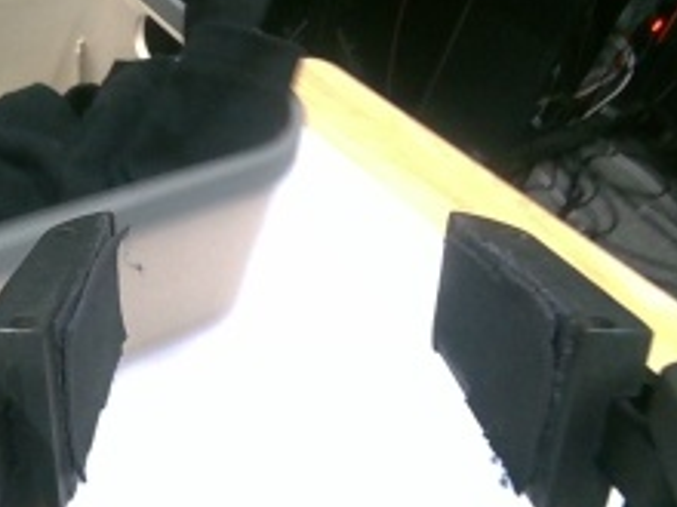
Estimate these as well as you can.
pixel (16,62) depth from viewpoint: 319 mm
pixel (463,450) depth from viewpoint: 258 mm
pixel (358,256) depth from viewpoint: 324 mm
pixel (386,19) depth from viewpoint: 1339 mm
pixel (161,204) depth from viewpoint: 189 mm
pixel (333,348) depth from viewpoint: 278 mm
